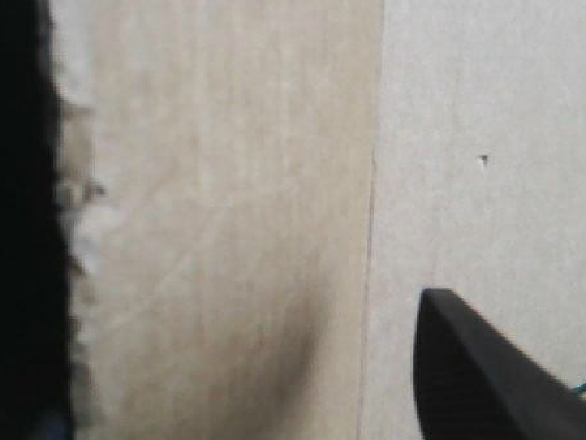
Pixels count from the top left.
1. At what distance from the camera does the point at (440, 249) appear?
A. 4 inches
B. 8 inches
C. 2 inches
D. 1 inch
B
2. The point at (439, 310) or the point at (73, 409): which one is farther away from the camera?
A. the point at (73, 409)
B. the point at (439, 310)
B
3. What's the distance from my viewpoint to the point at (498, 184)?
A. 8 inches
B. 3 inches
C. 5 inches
A
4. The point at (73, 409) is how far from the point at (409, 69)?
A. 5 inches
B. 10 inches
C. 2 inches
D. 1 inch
A
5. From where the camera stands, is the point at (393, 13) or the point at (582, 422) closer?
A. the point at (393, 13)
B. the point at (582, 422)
B
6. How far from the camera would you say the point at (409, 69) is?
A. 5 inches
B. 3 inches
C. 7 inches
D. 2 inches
C
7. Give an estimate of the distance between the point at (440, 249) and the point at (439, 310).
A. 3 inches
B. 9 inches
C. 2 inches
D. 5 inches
A
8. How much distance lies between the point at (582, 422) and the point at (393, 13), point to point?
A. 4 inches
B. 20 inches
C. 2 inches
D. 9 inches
A
